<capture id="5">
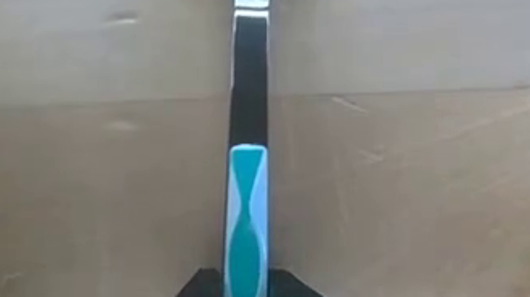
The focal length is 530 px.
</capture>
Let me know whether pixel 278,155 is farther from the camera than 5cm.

yes

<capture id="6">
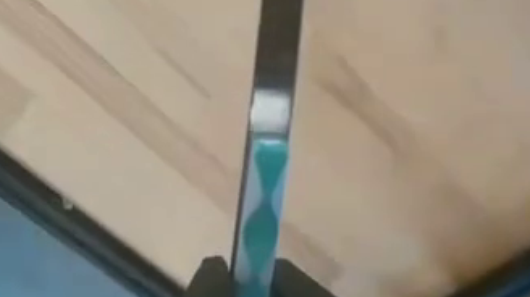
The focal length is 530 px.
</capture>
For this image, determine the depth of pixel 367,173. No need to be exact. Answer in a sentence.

The range from the camera to pixel 367,173 is 33cm.

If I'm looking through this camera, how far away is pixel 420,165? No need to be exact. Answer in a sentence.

Along the camera's viewing axis, pixel 420,165 is 33cm out.

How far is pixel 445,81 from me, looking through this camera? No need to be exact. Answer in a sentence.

The z-distance from the camera to pixel 445,81 is 31cm.

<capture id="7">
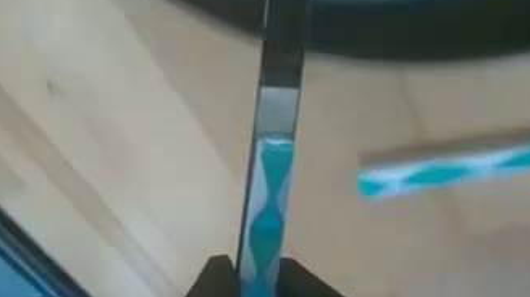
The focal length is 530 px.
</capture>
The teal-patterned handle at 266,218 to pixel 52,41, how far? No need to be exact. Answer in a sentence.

The real-world distance between the teal-patterned handle at 266,218 and pixel 52,41 is approximately 18cm.

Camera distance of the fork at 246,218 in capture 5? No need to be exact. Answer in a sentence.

The image puts the fork at 246,218 in capture 5 at a depth of 10cm.

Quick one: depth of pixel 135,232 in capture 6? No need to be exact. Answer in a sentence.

The distance between the lens and pixel 135,232 in capture 6 is 34cm.

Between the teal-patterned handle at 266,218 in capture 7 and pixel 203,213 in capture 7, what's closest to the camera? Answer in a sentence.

Between pixel 203,213 in capture 7 and the teal-patterned handle at 266,218 in capture 7, the nearer to the camera turns out to be the teal-patterned handle at 266,218 in capture 7.

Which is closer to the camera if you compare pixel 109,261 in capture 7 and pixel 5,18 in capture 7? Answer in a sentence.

Checking pixel 109,261 in capture 7 against pixel 5,18 in capture 7, the one with less depth is pixel 5,18 in capture 7.

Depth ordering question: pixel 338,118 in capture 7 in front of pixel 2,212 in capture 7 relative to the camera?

yes

